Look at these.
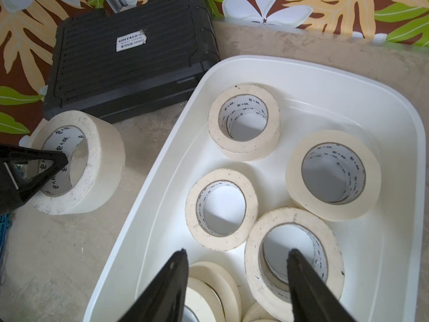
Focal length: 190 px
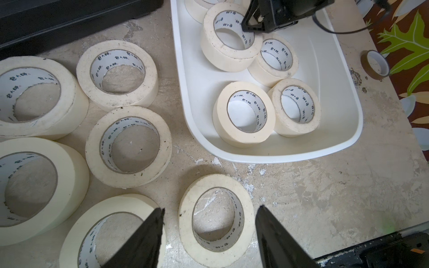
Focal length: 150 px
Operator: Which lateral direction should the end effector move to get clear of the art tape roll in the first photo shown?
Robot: Right.
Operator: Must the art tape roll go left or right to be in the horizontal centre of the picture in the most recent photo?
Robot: Right.
